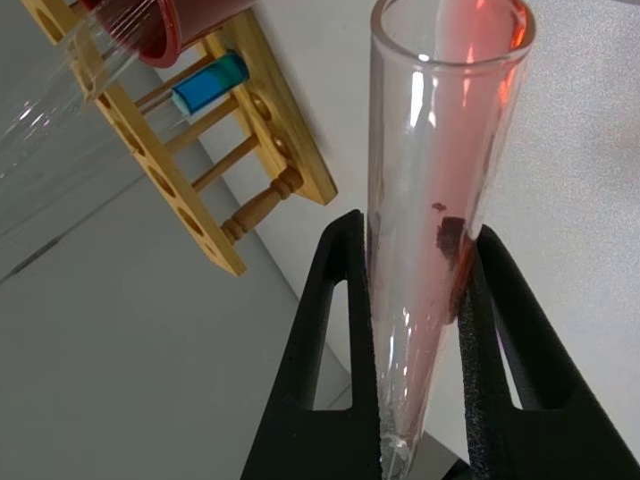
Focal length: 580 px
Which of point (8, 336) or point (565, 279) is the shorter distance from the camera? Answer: point (565, 279)
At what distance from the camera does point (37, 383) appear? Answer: 551 mm
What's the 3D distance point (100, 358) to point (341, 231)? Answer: 520 mm
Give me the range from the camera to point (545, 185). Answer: 222 mm
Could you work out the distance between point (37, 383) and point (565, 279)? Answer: 491 mm
